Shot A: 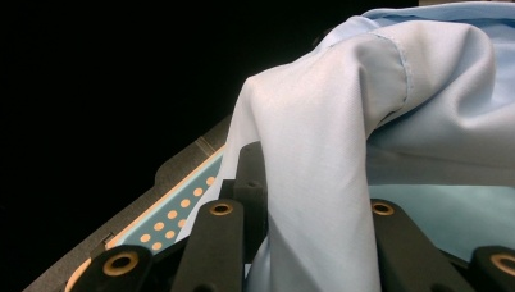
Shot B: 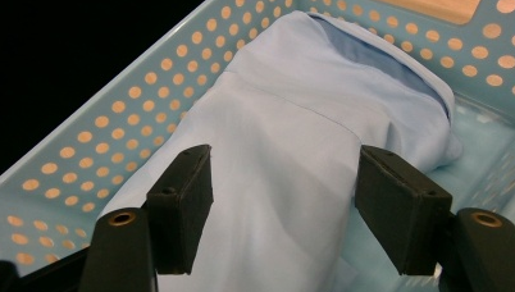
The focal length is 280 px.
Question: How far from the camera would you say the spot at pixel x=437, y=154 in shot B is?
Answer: Approximately 16.1 centimeters.

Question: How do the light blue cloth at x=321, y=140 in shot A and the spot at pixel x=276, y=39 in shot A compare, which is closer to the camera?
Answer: The closer one is the light blue cloth at x=321, y=140 in shot A.

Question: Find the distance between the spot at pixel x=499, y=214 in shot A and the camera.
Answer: Its depth is about 20.3 centimeters.

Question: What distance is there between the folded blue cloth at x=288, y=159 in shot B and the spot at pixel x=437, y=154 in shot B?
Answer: ~9.3 centimeters

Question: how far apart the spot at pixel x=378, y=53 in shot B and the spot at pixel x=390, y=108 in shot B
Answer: My estimate is 4.9 centimeters.

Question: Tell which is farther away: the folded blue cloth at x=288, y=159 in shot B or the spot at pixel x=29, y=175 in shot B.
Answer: The spot at pixel x=29, y=175 in shot B is further away.

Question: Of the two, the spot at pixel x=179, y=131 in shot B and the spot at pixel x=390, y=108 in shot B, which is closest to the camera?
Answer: The spot at pixel x=390, y=108 in shot B, by the look of it.

